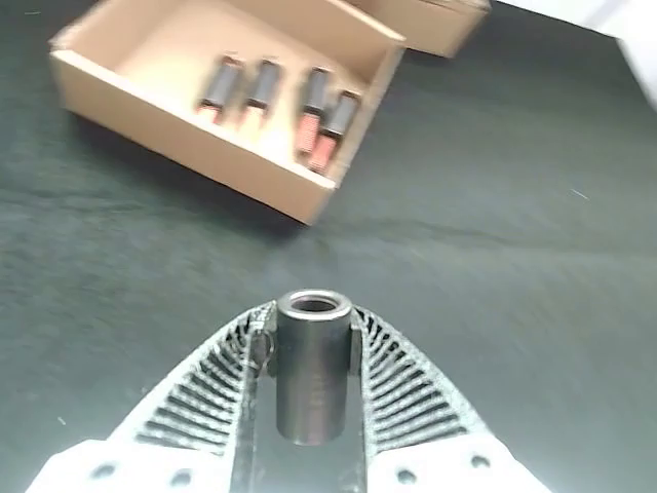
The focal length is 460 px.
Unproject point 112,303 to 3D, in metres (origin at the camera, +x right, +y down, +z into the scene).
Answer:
(-0.106, 0.032, 0.232)

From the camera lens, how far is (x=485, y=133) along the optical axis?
40.2 centimetres

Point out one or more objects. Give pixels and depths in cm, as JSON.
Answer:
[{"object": "sleeve", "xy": [313, 362], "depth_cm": 12.0}]

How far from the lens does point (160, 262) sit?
0.250 metres

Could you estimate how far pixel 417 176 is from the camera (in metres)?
0.347

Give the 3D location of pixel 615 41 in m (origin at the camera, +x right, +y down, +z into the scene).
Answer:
(0.359, -0.245, 0.577)

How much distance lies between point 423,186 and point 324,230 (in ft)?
0.307

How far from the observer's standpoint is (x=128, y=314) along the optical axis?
0.232 meters

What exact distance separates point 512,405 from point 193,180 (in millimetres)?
234

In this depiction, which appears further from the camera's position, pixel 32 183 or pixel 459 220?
pixel 459 220

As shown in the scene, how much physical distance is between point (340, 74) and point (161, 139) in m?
0.153

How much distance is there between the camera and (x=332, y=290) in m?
0.277

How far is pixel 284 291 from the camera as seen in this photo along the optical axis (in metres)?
0.267

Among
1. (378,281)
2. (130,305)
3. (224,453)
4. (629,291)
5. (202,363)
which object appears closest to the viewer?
(224,453)

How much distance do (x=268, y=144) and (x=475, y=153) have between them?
0.586 feet

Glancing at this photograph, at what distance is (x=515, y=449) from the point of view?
267 millimetres

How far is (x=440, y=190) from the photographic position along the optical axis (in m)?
0.348
